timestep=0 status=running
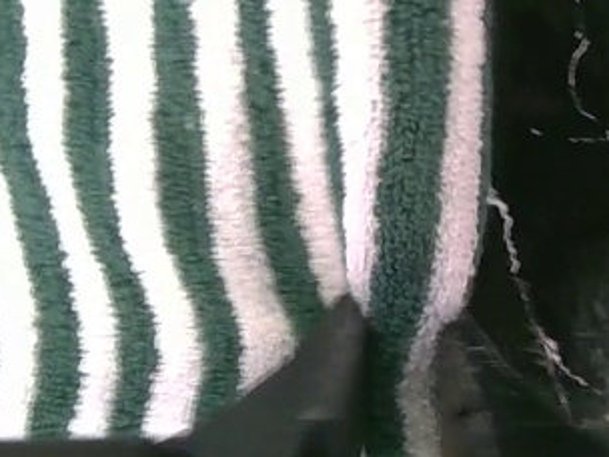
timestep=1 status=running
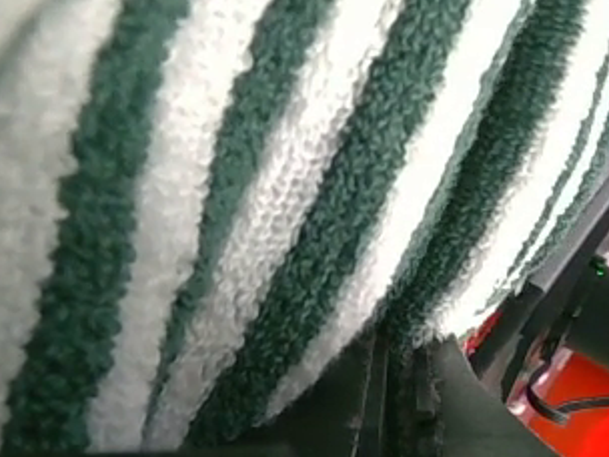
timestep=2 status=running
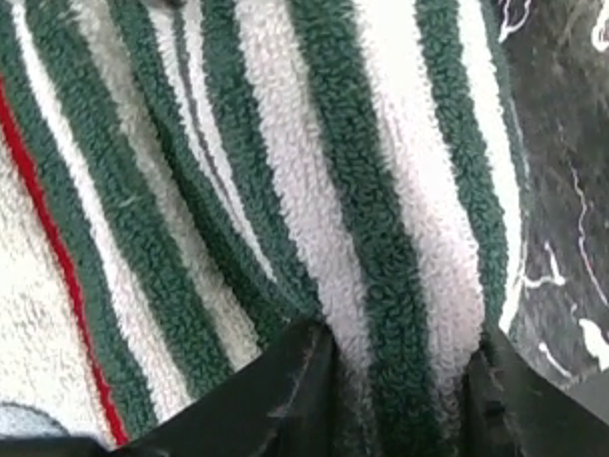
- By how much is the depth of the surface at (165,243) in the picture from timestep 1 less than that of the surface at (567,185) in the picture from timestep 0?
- 52 mm
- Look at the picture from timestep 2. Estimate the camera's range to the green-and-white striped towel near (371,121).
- 109 mm
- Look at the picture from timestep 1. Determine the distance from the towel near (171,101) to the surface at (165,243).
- 16 mm
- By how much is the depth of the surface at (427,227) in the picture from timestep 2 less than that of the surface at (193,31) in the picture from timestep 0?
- 33 mm
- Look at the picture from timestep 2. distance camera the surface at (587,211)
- 179 mm
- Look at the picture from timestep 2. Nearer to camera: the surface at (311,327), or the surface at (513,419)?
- the surface at (513,419)
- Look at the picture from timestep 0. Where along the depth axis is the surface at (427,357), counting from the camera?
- 130 mm
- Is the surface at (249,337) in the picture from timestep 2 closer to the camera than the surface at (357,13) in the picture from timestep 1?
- no
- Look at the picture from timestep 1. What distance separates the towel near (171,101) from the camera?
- 78 mm
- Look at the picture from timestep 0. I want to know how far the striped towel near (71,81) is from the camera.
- 151 mm
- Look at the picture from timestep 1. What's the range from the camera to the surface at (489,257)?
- 127 mm
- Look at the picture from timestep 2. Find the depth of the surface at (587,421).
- 86 mm
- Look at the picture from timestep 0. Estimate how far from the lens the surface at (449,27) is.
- 126 mm
